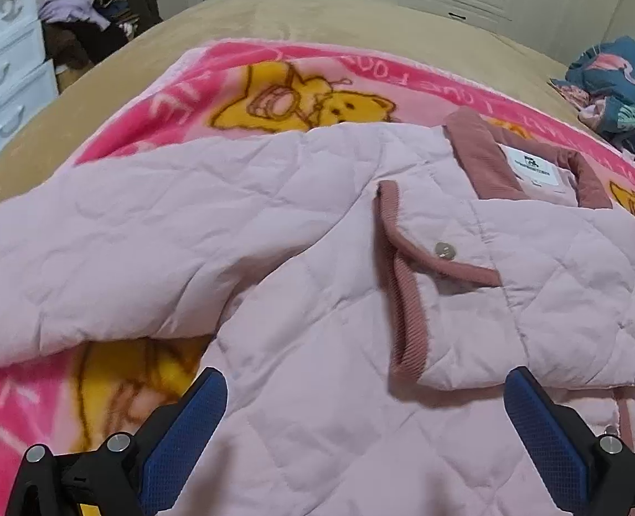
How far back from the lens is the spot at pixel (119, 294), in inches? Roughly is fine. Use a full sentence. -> In this image, the depth of the spot at pixel (119, 294) is roughly 7 inches.
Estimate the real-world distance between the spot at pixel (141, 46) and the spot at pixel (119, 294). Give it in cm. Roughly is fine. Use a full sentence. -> Going straight from the spot at pixel (141, 46) to the spot at pixel (119, 294) covers 71 centimetres.
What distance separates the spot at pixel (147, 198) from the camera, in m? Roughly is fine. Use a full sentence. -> The spot at pixel (147, 198) sits 0.22 metres from the camera.
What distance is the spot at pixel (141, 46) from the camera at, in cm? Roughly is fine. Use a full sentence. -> The spot at pixel (141, 46) sits 58 centimetres from the camera.
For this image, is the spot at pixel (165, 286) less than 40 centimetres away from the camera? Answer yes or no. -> Yes
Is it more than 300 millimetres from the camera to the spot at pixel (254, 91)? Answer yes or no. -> Yes
